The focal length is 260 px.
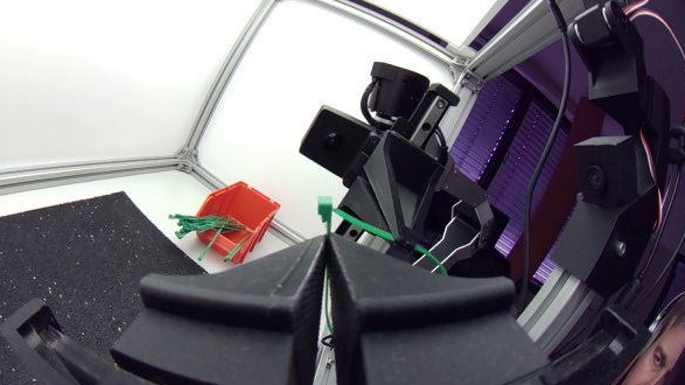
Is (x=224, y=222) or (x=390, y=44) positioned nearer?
(x=224, y=222)

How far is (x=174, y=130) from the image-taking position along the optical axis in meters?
0.74

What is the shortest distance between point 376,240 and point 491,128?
2185 mm

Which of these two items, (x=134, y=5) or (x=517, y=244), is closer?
(x=134, y=5)

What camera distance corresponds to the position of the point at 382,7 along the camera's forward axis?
63.8cm

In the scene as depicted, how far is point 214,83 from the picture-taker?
785 millimetres

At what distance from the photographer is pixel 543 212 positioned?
186.1 centimetres

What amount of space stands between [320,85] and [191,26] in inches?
17.35

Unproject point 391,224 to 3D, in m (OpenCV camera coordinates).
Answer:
(0.024, 0.016, 0.129)

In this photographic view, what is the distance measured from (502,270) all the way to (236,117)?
1.47 metres

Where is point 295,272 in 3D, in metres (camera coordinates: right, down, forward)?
(-0.011, 0.020, 0.062)

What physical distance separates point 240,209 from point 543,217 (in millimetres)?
2369

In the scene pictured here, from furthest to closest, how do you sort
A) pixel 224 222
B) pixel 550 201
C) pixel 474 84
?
1. pixel 550 201
2. pixel 474 84
3. pixel 224 222

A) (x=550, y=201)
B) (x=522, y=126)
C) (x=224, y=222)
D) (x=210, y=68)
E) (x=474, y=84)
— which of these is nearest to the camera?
(x=224, y=222)

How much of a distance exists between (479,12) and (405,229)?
0.59 metres

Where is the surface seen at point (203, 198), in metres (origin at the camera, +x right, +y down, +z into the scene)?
(-0.439, 0.027, 0.759)

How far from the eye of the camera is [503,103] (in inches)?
87.59

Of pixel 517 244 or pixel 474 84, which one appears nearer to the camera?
pixel 474 84

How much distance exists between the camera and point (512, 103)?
2.21 m

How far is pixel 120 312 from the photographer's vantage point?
26.8 centimetres

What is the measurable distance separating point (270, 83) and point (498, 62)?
0.69m

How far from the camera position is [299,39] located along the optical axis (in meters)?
0.76

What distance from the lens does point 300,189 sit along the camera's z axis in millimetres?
842
